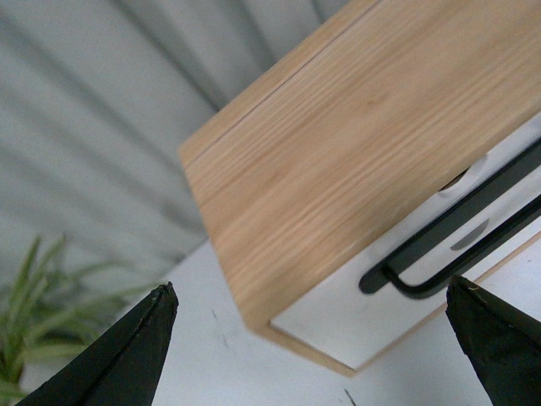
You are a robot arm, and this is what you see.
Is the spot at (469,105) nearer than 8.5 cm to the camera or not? No
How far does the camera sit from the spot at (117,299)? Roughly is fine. About 57 cm
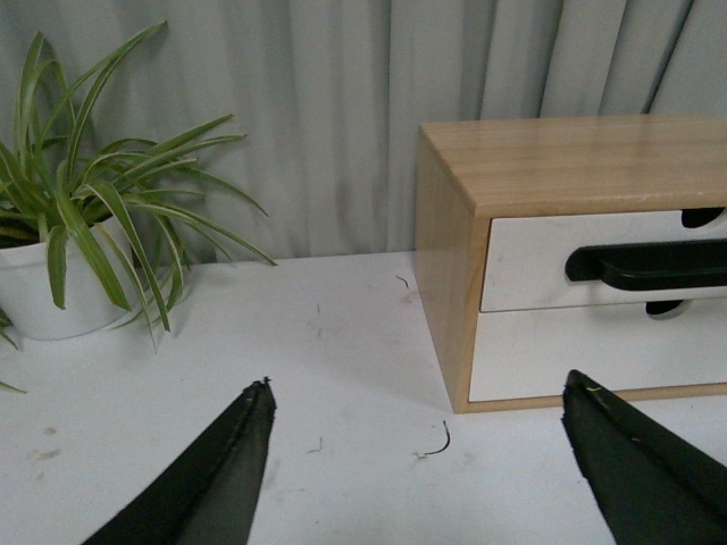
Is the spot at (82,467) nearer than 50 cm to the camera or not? Yes
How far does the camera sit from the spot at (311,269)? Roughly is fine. About 65 cm
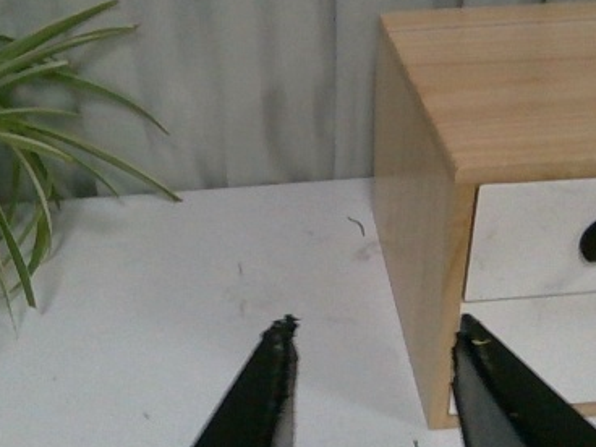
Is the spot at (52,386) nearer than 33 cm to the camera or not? No
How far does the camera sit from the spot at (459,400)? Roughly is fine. About 10 cm
